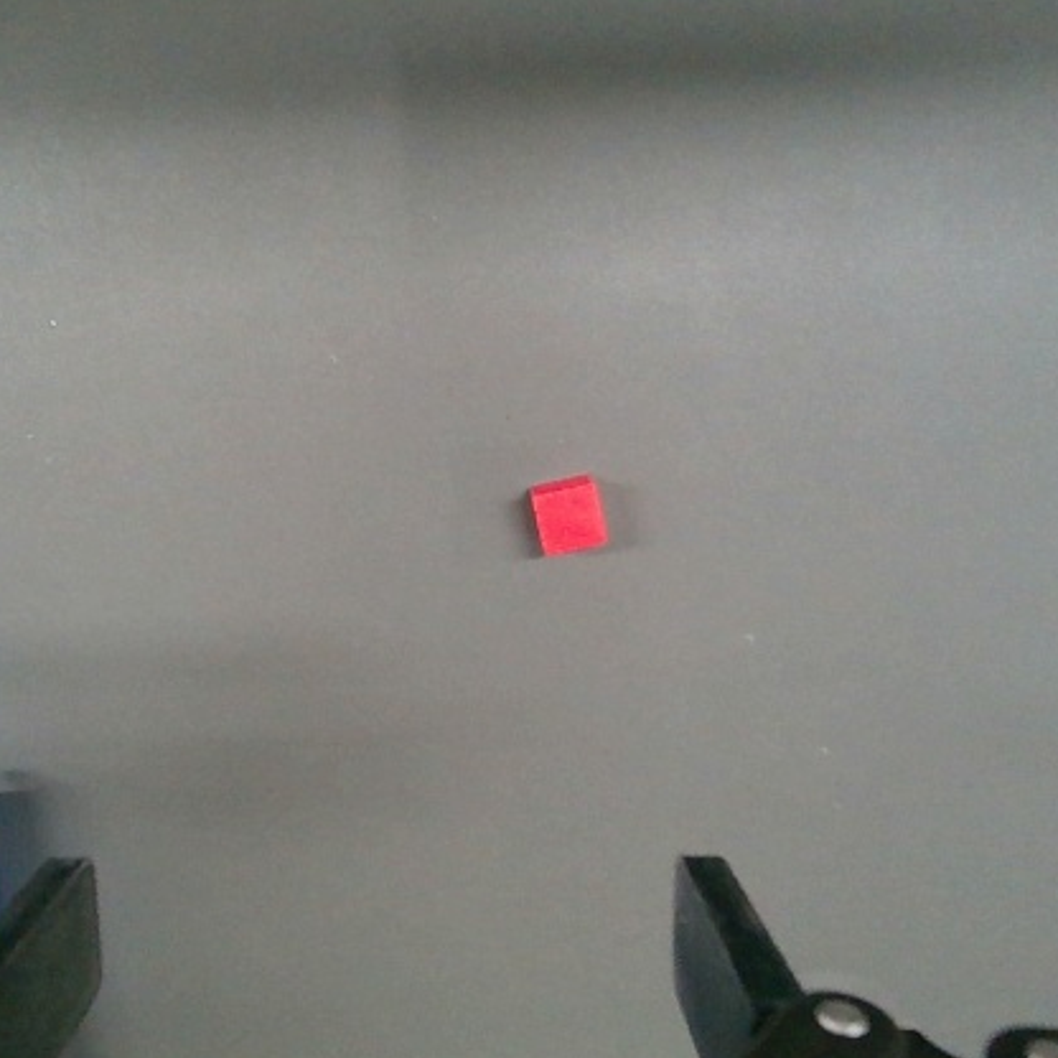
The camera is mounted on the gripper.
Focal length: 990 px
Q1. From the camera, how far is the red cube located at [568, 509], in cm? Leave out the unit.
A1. 56.1

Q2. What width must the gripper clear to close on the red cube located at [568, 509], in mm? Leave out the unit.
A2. 36

